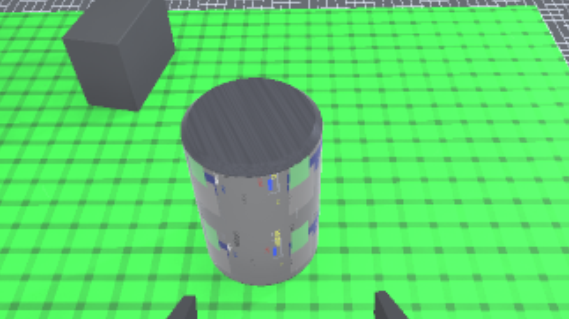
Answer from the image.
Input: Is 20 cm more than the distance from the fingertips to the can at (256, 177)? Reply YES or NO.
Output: YES
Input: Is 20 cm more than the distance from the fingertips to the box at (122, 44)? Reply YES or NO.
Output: NO
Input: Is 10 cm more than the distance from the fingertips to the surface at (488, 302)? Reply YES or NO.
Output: NO
